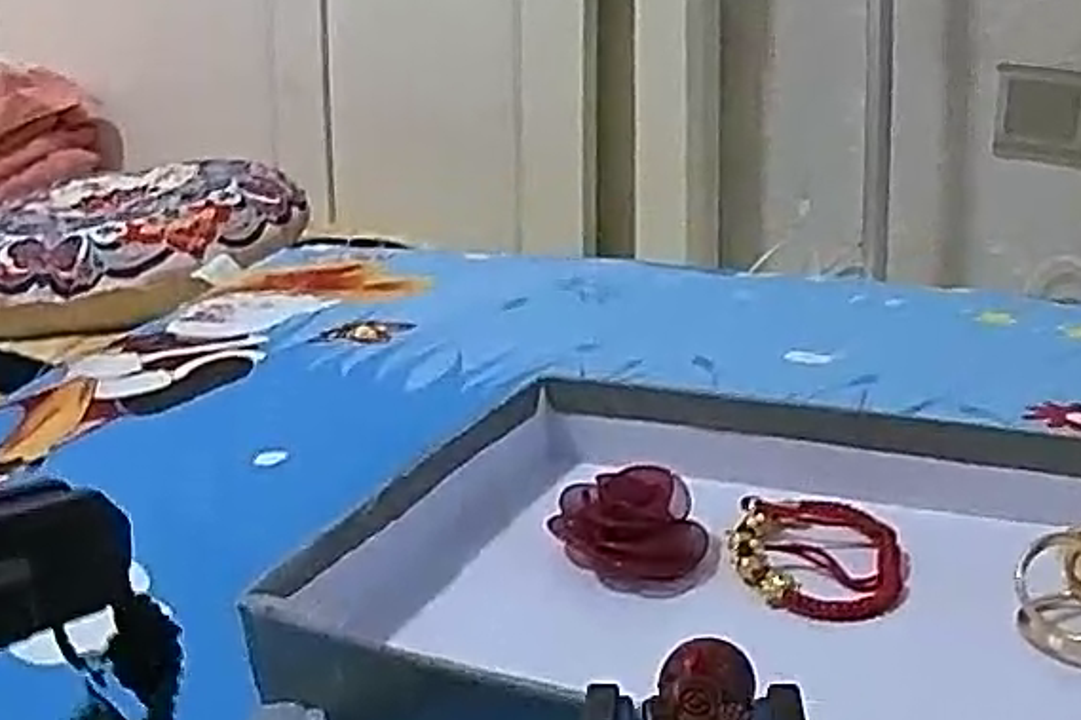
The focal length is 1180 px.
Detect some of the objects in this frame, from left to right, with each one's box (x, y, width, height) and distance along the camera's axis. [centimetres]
- dark red flower: [547, 464, 164, 123]; 33.3 cm
- red braided bracelet: [726, 498, 180, 125]; 35.6 cm

